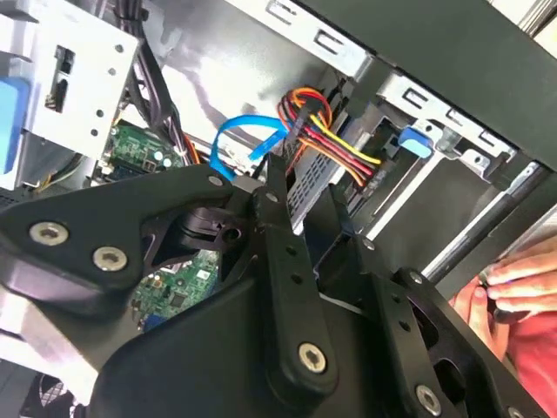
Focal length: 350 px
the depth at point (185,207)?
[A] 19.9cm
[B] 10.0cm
[B]
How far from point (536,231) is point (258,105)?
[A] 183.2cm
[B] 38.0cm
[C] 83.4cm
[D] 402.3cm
[B]
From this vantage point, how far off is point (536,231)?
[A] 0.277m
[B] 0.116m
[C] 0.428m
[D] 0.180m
[C]
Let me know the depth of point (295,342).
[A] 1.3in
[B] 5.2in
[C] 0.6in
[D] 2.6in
[D]
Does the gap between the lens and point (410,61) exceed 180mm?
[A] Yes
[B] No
[B]
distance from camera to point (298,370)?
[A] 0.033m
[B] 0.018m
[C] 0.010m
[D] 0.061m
[D]
